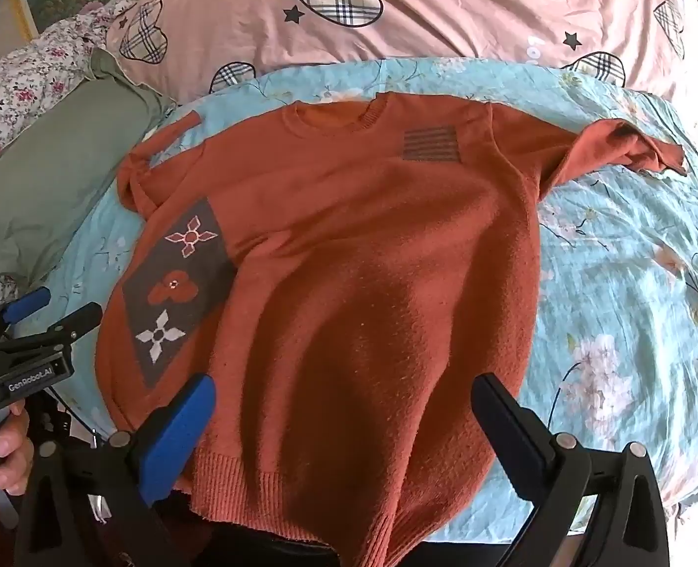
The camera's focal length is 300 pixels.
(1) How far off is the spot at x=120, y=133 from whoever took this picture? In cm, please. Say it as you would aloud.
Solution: Fifty centimetres
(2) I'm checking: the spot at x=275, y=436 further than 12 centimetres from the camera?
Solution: Yes
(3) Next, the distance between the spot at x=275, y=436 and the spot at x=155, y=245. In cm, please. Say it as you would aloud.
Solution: Twenty-nine centimetres
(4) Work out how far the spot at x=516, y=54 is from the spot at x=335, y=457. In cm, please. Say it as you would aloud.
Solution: Seventy-one centimetres
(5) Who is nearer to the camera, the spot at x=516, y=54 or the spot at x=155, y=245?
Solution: The spot at x=155, y=245
